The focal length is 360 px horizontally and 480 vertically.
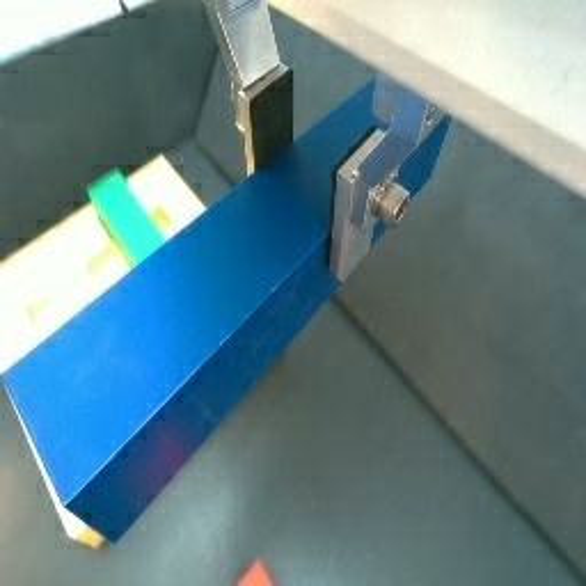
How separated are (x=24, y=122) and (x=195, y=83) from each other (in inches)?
8.57

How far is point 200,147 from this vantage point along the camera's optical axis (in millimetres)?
540

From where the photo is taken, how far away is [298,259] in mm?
134

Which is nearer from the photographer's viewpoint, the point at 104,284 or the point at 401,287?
the point at 104,284

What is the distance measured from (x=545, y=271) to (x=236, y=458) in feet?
1.037

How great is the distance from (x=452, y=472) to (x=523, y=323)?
129 mm

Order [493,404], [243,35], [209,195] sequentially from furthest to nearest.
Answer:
1. [209,195]
2. [493,404]
3. [243,35]

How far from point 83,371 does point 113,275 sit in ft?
0.938

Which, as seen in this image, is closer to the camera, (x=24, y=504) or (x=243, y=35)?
(x=243, y=35)

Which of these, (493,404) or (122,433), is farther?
(493,404)

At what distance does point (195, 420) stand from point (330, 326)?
30.9 cm

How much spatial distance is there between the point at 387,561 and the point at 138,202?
360 mm

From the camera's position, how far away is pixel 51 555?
1.004ft

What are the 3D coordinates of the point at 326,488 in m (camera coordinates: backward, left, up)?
(-0.343, -0.038, -0.142)

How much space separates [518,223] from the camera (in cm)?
32.9

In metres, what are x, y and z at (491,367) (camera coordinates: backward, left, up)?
(-0.347, -0.200, -0.055)

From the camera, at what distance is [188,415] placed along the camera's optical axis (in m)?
0.118

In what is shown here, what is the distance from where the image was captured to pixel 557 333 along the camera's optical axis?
1.043ft

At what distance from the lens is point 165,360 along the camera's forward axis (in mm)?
111

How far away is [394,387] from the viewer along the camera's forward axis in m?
0.392

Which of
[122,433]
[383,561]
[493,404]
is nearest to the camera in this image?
[122,433]

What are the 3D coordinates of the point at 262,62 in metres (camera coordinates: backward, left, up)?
(-0.145, 0.010, 0.070)

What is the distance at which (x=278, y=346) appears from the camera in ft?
0.494
